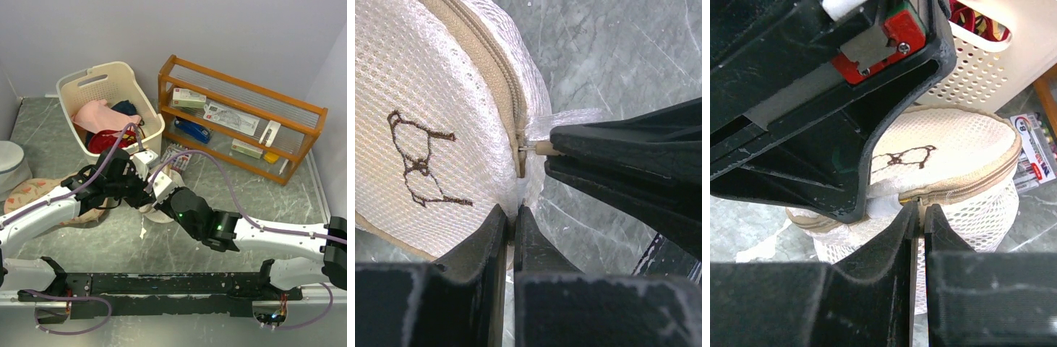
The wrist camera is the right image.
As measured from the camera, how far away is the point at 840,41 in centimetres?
6.2

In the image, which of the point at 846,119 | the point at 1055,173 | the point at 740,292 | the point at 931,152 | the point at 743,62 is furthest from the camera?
the point at 1055,173

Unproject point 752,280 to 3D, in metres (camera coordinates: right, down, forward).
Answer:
(-0.014, 0.011, 0.036)

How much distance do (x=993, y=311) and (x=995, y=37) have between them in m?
0.255

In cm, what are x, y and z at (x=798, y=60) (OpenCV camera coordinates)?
(-1.7, -2.3, 6.7)

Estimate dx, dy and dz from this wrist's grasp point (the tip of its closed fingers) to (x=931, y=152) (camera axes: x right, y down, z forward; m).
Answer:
(0.013, -0.032, 0.060)

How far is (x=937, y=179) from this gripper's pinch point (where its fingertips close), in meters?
0.024

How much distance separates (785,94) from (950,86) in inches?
10.22

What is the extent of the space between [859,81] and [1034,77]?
0.845 feet

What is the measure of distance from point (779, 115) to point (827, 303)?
0.059 m

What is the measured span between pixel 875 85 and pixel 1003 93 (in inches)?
10.55

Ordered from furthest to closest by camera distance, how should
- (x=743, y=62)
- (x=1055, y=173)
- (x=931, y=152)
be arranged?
(x=1055, y=173) > (x=931, y=152) > (x=743, y=62)

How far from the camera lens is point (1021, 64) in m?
0.255

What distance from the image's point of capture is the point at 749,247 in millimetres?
283

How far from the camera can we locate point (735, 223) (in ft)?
0.942

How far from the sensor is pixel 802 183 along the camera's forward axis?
14.4 cm

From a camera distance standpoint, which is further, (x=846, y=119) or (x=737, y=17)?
(x=846, y=119)

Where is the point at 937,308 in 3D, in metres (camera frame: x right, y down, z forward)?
(0.005, 0.013, 0.030)

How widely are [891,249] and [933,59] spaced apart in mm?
53

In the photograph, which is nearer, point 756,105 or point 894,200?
point 756,105

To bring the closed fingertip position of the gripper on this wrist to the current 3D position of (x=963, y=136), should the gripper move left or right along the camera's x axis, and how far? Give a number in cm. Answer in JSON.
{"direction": "right", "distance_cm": 3.6}

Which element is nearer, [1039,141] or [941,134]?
[941,134]

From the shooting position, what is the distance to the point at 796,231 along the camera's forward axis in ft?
0.969

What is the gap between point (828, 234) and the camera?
0.596ft

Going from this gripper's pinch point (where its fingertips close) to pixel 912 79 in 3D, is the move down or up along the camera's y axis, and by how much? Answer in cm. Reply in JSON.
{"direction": "up", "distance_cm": 4.3}

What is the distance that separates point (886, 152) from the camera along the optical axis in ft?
0.748

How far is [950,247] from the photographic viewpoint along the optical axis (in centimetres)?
9.0
